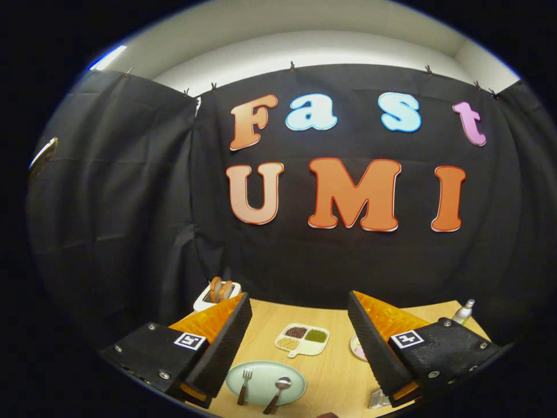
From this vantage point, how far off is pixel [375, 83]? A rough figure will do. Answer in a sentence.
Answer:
Pixel [375, 83] has a depth from the camera of 56 centimeters.
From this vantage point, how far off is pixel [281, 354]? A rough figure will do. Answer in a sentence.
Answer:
Pixel [281, 354] has a depth from the camera of 41 centimeters.
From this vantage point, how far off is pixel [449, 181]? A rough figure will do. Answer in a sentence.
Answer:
Pixel [449, 181] has a depth from the camera of 51 centimeters.
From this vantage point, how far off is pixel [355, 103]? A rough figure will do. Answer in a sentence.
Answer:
Pixel [355, 103] has a depth from the camera of 61 centimeters.
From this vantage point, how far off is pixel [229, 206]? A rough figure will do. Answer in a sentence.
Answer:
Pixel [229, 206] has a depth from the camera of 92 centimeters.
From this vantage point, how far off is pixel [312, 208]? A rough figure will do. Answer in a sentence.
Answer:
Pixel [312, 208] has a depth from the camera of 75 centimeters.
